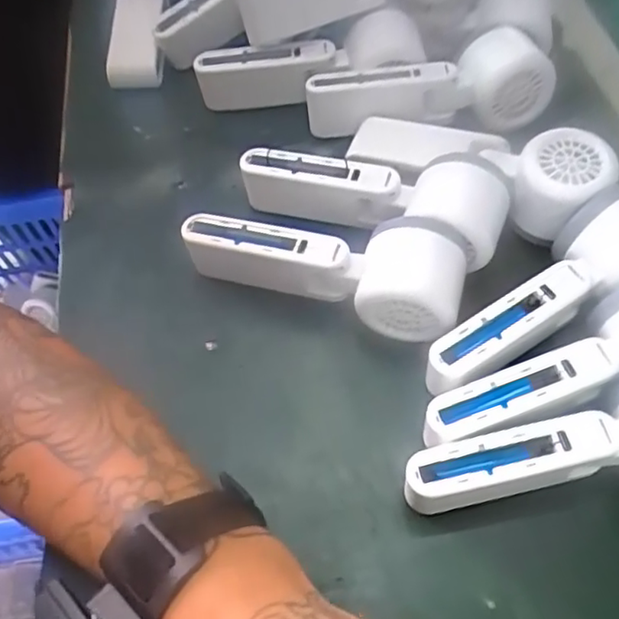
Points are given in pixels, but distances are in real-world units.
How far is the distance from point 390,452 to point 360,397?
3.8 cm

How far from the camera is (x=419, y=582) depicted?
304mm

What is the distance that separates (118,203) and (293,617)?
1.022 ft

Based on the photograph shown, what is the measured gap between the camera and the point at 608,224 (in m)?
0.345

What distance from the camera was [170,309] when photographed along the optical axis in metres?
0.396

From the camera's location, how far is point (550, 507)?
318 millimetres

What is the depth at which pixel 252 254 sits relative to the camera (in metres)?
0.361

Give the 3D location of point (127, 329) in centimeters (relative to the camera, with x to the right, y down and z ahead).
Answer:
(-11.9, 1.3, 40.2)

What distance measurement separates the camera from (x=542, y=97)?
0.424 metres

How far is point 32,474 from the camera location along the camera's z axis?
26.7 cm

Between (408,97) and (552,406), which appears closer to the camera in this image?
(552,406)

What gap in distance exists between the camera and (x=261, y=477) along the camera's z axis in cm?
33.0

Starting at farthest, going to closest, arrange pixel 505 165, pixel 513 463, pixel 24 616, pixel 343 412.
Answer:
pixel 24 616, pixel 505 165, pixel 343 412, pixel 513 463

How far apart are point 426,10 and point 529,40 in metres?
0.074

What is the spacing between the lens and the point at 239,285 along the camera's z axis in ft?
1.287

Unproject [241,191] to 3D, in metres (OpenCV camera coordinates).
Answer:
(-0.048, -0.084, 0.434)

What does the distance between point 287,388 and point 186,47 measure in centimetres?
27.3

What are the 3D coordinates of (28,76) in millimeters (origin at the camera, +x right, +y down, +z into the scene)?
(-320, -265, 701)

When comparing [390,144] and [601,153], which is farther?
[390,144]

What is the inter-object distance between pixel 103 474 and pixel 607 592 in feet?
0.799

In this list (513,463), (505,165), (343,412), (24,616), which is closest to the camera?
(513,463)

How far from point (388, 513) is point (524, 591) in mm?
74
